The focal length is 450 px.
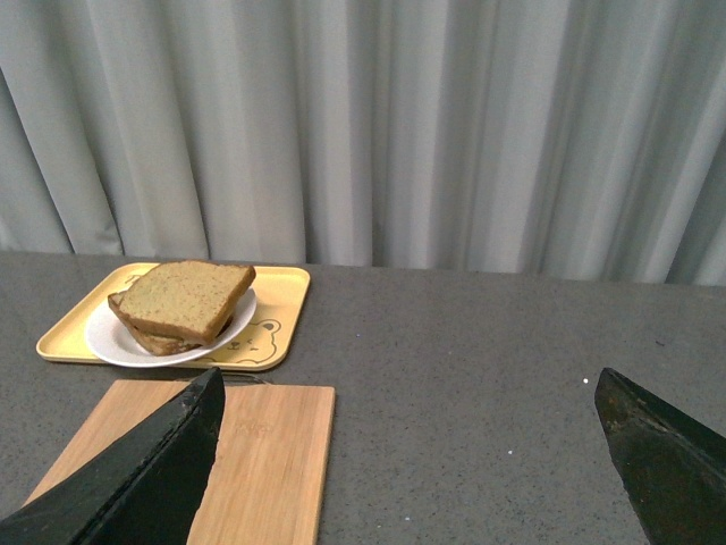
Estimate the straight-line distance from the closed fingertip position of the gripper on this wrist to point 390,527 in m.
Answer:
0.315

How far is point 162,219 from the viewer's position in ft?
2.305

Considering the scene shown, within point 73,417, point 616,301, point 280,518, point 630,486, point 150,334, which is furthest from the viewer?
point 616,301

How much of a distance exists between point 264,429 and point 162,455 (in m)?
0.361

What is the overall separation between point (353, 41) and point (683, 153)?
18.63 inches

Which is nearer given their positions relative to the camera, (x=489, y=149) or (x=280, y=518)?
(x=280, y=518)

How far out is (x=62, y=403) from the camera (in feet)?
1.563

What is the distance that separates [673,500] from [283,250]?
67.4 centimetres

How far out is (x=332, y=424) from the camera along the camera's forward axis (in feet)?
1.474

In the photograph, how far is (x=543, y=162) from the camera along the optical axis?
25.09 inches

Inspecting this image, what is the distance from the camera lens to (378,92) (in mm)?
632

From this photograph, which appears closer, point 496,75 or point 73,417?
point 73,417

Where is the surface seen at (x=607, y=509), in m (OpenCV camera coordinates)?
(0.202, 0.192, 0.371)

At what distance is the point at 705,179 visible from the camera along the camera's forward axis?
64.0 cm

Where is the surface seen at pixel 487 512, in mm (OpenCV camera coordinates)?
(102, 193, 369)

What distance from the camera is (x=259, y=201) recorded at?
0.676m

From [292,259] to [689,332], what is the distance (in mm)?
570

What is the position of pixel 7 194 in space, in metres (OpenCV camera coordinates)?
(-0.564, -0.132, 0.708)

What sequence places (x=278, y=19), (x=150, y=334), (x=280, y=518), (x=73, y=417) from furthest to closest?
(x=278, y=19) > (x=150, y=334) > (x=73, y=417) > (x=280, y=518)

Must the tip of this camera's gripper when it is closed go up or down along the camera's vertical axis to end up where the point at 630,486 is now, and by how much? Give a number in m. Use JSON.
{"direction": "down", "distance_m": 0.019}

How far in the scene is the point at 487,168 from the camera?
666mm

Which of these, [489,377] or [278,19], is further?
[278,19]

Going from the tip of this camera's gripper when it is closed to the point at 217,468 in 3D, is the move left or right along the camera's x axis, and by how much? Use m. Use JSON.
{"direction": "left", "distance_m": 0.132}

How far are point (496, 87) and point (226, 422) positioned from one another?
21.27 inches

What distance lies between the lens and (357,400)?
477 millimetres

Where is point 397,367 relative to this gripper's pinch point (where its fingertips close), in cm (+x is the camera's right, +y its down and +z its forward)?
(3.1, 8.0, 42.0)

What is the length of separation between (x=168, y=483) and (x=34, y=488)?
1.400 ft
